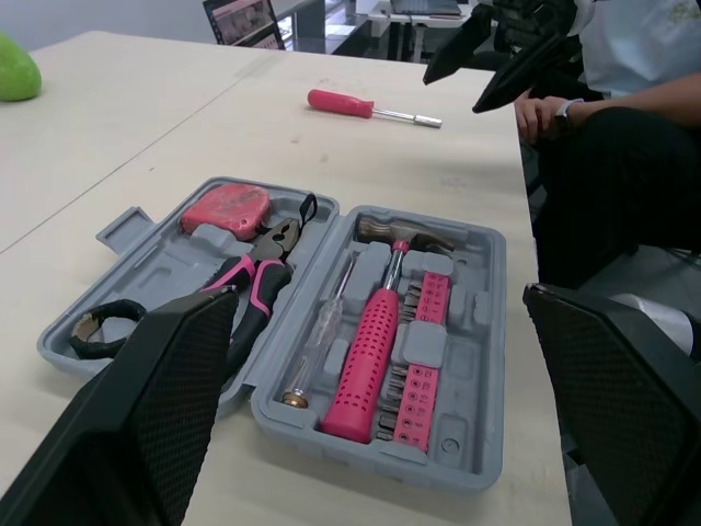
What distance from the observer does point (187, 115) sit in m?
0.540

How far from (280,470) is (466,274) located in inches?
6.94

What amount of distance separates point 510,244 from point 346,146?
0.226 m

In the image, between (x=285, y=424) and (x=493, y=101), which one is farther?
(x=493, y=101)

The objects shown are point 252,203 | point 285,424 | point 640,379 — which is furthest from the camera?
point 252,203

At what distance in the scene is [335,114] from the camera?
0.558 meters

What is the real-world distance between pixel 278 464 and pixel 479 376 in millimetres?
116

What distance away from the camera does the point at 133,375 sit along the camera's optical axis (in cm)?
6.2

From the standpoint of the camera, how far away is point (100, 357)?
0.229 m

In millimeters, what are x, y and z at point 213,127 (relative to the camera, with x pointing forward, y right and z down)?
(516, -166, -168)

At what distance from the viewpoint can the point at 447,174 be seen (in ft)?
1.444

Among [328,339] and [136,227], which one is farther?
[136,227]

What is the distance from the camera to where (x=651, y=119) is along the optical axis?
0.750 meters

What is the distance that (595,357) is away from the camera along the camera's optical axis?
7.4 cm

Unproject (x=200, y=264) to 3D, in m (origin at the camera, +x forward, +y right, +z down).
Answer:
(0.297, -0.103, -0.001)

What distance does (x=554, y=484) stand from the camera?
0.201 m

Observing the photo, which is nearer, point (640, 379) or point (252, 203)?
point (640, 379)

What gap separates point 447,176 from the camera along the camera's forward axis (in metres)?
0.436

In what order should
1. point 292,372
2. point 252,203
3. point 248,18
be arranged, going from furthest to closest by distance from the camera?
1. point 248,18
2. point 252,203
3. point 292,372

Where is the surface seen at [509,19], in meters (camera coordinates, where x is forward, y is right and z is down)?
(0.341, 0.129, -0.200)

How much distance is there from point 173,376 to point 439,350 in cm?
18.9

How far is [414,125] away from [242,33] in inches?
28.85

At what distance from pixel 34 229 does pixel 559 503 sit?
41.7 centimetres
